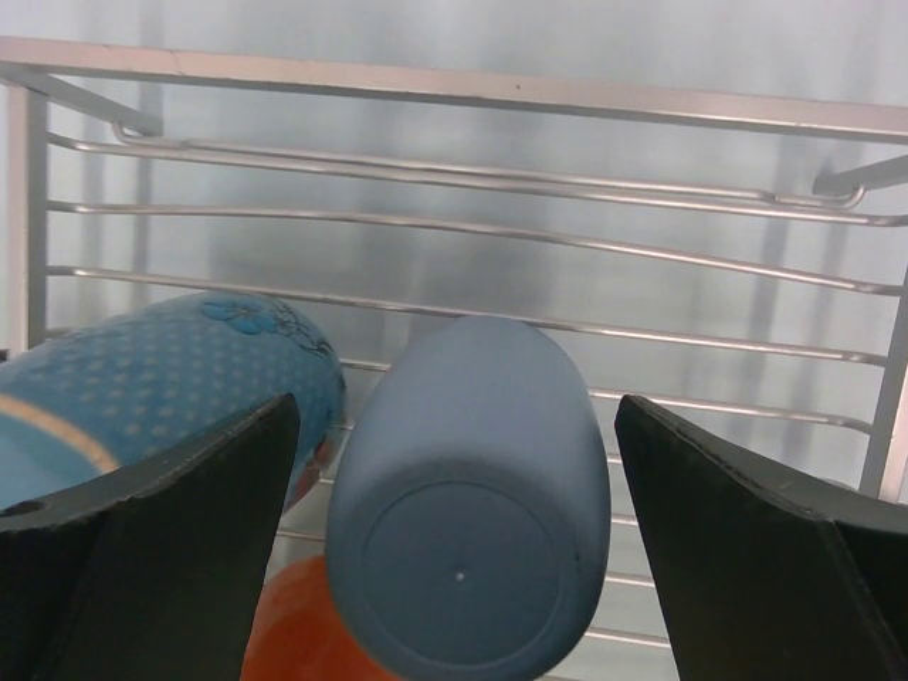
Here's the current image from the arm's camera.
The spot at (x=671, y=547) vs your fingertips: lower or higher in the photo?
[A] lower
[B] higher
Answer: [A]
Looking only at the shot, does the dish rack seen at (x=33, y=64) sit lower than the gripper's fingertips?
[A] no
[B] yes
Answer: [A]
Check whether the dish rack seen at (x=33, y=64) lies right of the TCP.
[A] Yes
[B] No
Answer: [B]
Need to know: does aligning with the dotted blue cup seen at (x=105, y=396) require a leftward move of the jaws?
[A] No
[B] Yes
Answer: [B]
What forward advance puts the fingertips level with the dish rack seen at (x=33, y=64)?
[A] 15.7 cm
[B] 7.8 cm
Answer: [B]
